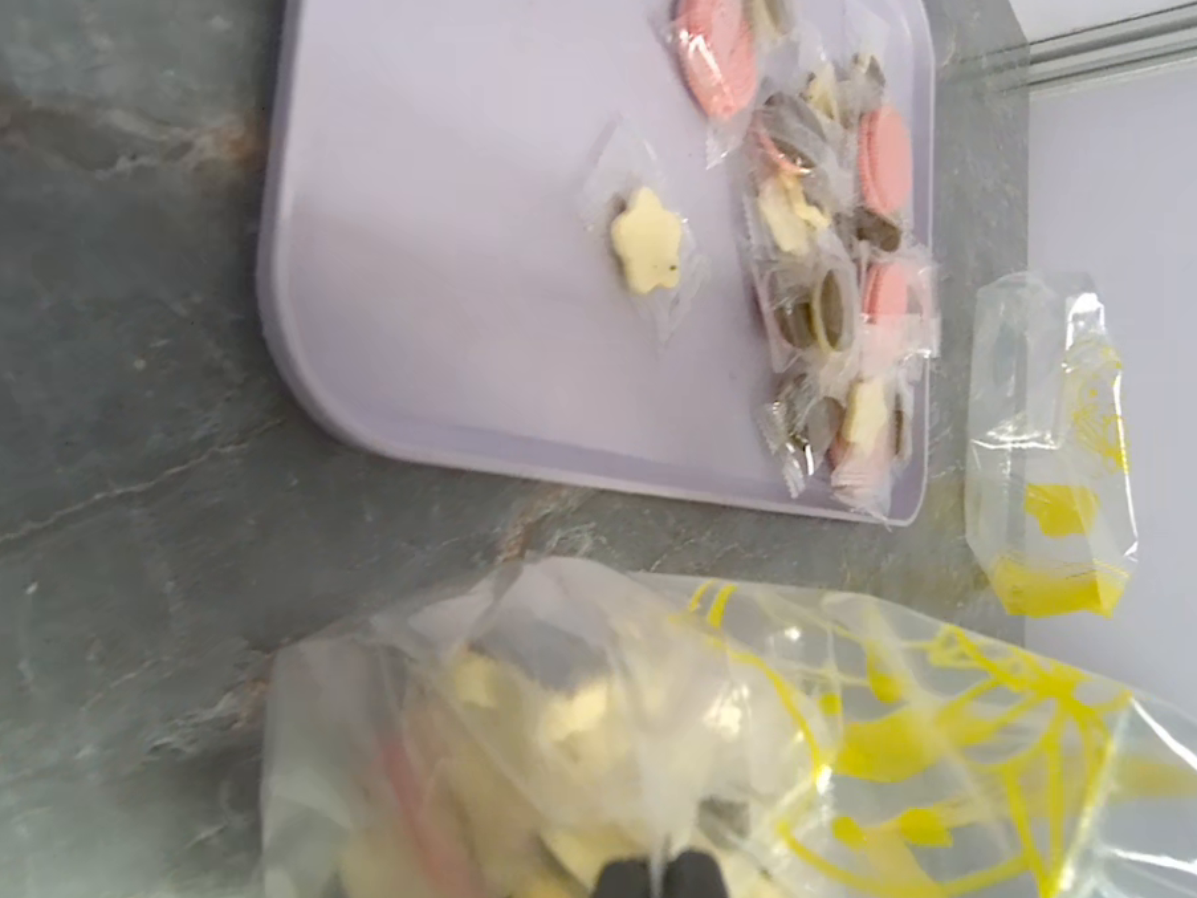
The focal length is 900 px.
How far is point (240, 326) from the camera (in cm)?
17.8
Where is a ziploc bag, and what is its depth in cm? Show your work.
Position in the image: (1045, 476)
Endpoints: (1051, 277), (1051, 614)
Size in the image = 614 - 277 = 337 px
Actual size ≈ 18.9 cm
Distance = focal length * actual size / size in the image = 900 * 18.9 / 337 = 50.5 cm
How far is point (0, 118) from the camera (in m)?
0.14
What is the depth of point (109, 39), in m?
0.16
